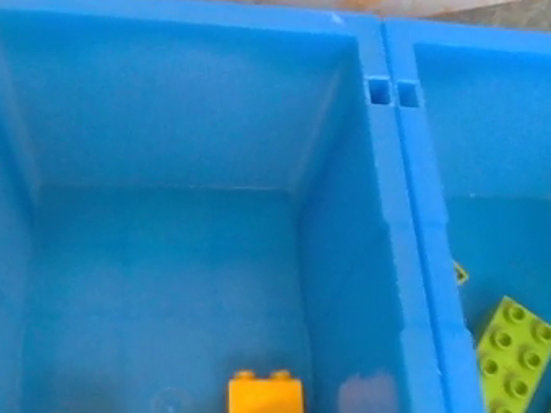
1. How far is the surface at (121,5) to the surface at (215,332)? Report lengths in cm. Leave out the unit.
14.3
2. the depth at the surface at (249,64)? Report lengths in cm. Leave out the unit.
25.1
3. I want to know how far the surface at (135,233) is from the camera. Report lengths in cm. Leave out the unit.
30.7
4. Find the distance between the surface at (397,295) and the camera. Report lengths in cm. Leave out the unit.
19.5
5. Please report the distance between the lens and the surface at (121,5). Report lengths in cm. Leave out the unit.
23.0
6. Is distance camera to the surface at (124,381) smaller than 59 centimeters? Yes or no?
yes
